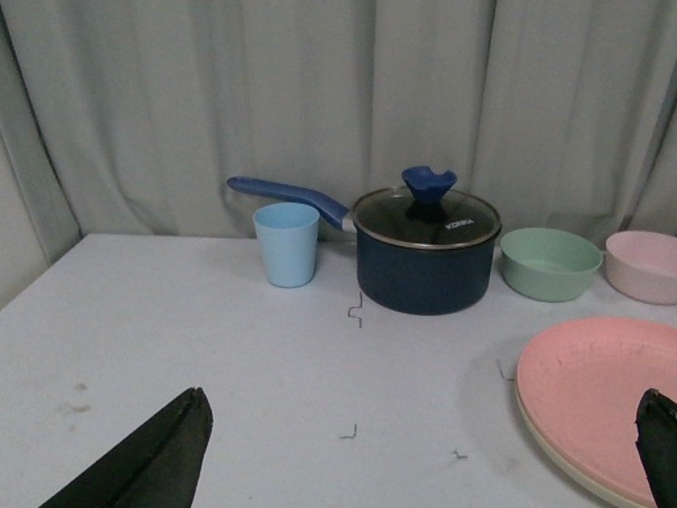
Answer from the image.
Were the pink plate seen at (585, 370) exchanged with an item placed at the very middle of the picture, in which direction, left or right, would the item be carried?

right

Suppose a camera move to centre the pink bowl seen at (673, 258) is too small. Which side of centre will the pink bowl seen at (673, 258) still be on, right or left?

right

